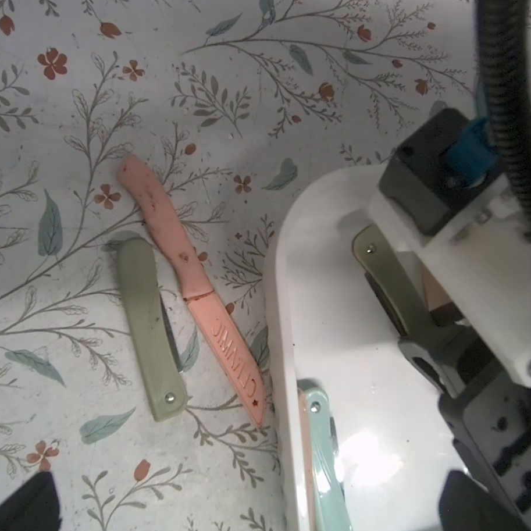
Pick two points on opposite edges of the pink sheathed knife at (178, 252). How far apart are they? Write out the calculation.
True size ≈ 16.4 cm
Edges: (127, 158), (264, 409)
Size in pixels = √((264 − 127)² + (409 − 158)²) = 286 px
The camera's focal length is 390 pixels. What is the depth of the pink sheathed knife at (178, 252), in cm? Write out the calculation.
Distance from the camera = focal length × true size / size in pixels = 390 × 16.4 / 286 = 22.4 cm
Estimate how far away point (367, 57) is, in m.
0.284
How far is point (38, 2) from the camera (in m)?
0.232
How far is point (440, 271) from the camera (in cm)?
14.7
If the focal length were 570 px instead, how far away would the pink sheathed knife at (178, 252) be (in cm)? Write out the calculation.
Distance from the camera = focal length × true size / size in pixels = 570 × 16.4 / 286 = 32.7 cm
